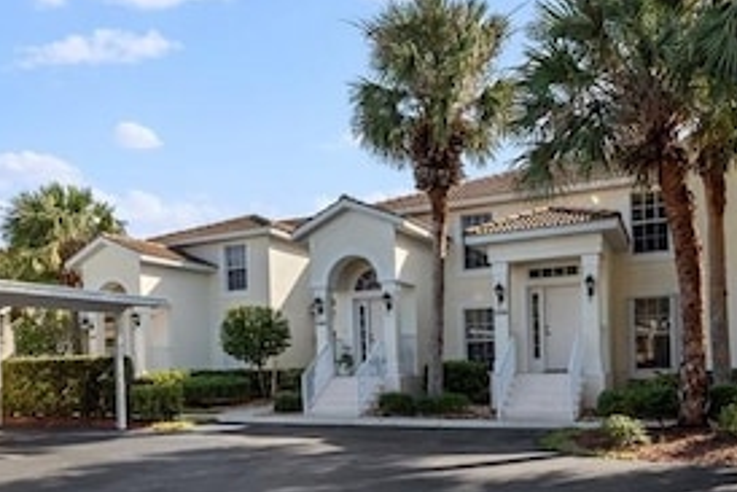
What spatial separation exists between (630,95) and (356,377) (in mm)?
10278

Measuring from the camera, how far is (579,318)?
59.3ft

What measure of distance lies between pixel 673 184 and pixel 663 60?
7.28 feet

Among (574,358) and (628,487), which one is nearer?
(628,487)

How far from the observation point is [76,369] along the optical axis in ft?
69.8

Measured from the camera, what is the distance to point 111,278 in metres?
24.5

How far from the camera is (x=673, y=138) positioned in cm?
1316

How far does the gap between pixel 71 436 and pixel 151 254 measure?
27.9 feet

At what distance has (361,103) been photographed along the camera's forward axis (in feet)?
63.7

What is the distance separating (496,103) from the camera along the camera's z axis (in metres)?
18.8

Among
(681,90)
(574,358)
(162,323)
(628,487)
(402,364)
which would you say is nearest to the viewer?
(628,487)

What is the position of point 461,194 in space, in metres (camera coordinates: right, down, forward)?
(2.95, -1.45, 23.20)

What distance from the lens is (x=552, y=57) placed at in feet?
45.0

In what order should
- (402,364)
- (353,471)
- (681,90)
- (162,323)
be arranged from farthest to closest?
1. (162,323)
2. (402,364)
3. (681,90)
4. (353,471)

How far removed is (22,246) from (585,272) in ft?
63.6

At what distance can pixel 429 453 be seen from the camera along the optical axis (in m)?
12.0

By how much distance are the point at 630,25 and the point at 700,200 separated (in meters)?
7.64

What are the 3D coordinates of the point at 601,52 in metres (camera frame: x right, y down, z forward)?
(4.05, -3.24, 13.13)

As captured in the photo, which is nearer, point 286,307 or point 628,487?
point 628,487

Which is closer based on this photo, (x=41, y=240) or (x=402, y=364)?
(x=402, y=364)

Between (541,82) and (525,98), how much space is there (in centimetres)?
59

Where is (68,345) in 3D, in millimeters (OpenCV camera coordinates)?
(-10774, 3744, 26766)

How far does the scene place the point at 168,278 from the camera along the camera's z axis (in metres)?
24.7
